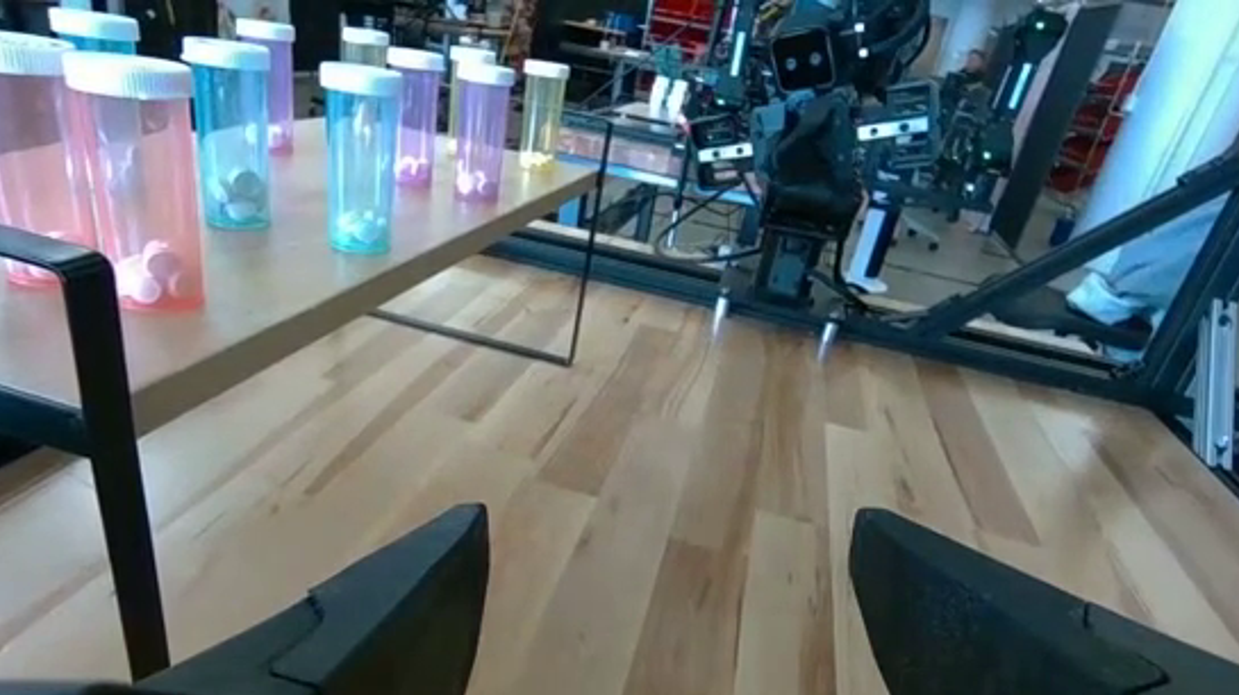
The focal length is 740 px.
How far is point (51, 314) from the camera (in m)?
0.185
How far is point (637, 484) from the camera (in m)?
0.430
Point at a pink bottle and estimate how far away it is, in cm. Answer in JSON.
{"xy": [130, 91], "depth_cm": 16.8}
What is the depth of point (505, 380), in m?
0.522
